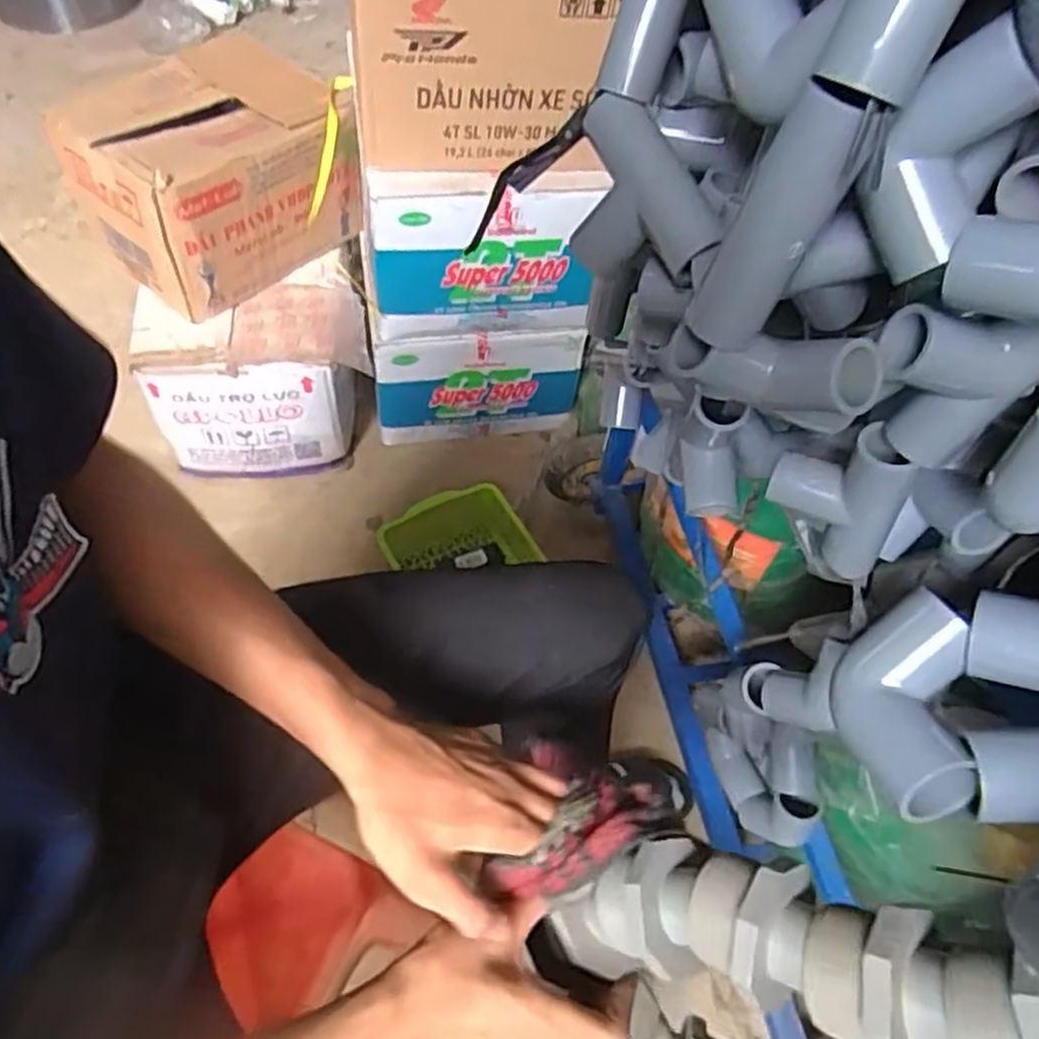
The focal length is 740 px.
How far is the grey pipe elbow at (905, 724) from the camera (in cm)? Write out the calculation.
Edges: (917, 591), (930, 821)
Real size ~ 11.2 cm
Size in the image = sqrt((930 - 917)**2 + (821 - 591)**2) = 230 px
Depth = focal length * real size / size in the image = 740 * 11.2 / 230 = 36.0 cm
